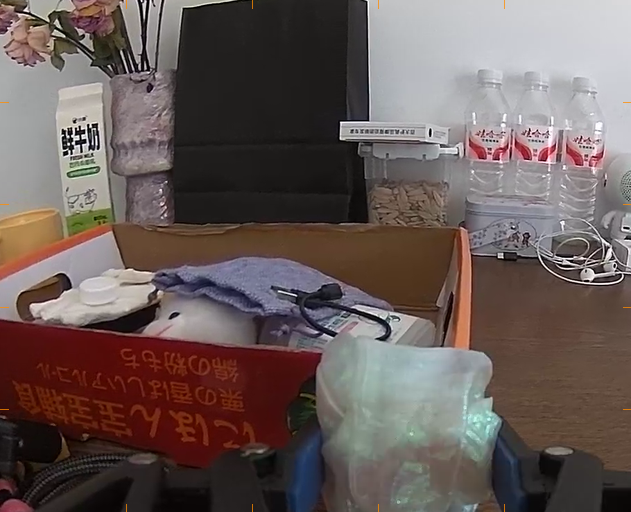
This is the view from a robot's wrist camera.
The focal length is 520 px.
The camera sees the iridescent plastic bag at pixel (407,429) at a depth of 113 millimetres.
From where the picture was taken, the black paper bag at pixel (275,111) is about 626 millimetres away.
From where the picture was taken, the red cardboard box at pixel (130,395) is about 221 millimetres away.
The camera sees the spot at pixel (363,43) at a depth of 627 millimetres.
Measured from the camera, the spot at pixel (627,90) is 574 millimetres away.
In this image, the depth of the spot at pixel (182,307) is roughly 265 millimetres.
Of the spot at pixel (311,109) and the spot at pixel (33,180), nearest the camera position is the spot at pixel (311,109).
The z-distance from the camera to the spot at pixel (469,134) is 620 millimetres.
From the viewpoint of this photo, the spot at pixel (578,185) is 589 millimetres away.
